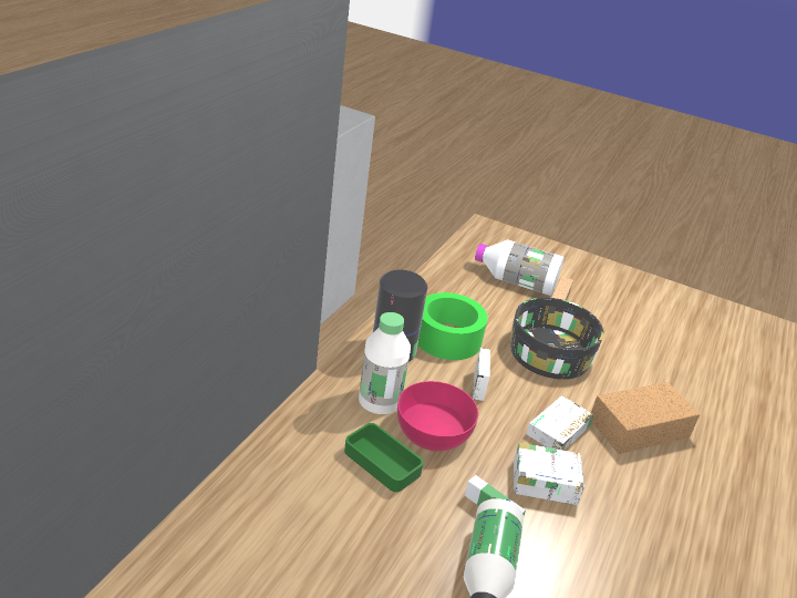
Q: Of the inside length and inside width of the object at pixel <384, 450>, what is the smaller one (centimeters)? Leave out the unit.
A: 4.5
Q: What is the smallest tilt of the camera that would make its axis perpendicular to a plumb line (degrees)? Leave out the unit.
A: 34
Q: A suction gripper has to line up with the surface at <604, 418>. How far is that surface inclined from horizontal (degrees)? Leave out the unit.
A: 90
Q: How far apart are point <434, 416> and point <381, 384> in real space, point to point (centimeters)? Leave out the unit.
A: 8.6
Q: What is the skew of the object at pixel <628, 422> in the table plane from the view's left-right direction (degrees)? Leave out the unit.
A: 22
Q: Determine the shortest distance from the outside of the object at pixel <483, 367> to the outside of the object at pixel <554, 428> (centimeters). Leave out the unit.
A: 7.6
